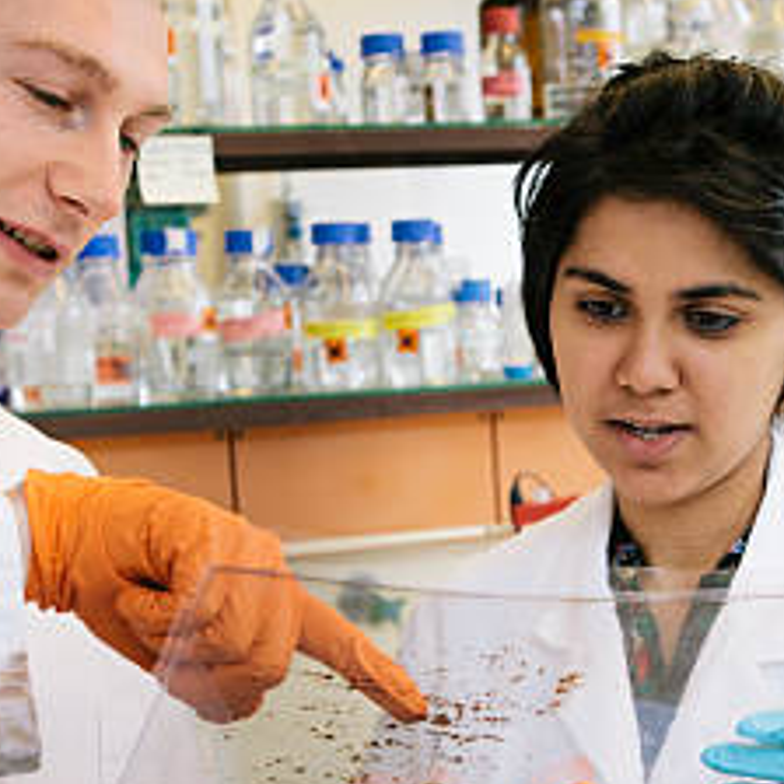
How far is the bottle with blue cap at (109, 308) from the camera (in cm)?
231.8
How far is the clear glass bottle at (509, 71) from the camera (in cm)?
244.5
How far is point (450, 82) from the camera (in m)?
2.447
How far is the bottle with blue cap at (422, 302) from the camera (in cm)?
244.5
